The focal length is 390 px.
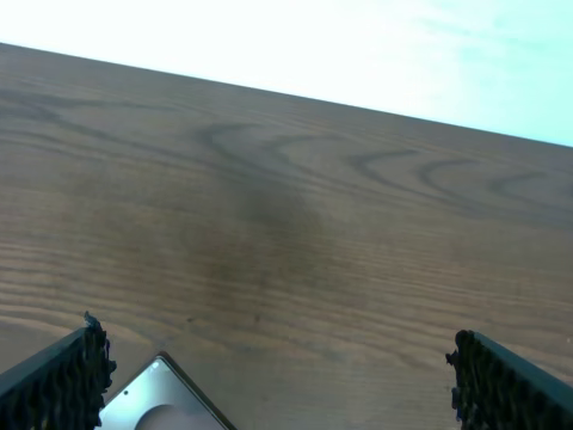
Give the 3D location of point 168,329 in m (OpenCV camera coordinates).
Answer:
(-0.109, 0.106, 0.361)

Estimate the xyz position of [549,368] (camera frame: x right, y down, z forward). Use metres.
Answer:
(0.284, 0.165, 0.409)

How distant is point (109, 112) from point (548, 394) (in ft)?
1.675

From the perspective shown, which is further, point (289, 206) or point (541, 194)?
point (541, 194)

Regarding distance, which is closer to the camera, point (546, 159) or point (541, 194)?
point (541, 194)

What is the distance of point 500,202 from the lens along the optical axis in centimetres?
51.7

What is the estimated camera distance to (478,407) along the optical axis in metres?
0.084

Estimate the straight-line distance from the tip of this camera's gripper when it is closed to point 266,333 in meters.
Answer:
0.292

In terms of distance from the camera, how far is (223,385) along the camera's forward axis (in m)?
0.346

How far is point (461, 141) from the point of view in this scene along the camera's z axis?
562 mm

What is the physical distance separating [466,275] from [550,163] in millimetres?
273

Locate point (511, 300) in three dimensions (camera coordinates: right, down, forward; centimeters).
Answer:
(26.1, 9.9, 44.3)

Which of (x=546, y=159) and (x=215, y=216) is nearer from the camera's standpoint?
(x=215, y=216)

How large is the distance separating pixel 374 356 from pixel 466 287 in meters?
0.144

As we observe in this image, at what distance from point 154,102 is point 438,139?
1.295 feet

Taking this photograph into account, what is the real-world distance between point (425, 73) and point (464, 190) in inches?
6.46

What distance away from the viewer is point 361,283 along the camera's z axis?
420 millimetres

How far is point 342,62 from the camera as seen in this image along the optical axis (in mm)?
501

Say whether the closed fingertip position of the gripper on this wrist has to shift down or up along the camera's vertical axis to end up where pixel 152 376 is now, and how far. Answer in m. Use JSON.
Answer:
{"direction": "down", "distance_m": 0.104}

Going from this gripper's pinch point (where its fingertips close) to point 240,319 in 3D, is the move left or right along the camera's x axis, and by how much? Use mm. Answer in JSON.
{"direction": "left", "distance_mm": 45}

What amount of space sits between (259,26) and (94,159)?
0.248m

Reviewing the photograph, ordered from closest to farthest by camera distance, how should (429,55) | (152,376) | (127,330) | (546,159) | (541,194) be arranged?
(152,376)
(127,330)
(429,55)
(541,194)
(546,159)

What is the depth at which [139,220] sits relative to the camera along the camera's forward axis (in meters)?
0.411

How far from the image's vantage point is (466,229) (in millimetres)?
483

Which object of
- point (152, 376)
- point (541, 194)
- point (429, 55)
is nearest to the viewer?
point (152, 376)

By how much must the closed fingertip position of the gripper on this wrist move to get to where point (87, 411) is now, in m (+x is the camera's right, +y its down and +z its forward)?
(-0.044, 0.009, -0.011)

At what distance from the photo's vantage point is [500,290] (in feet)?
1.467
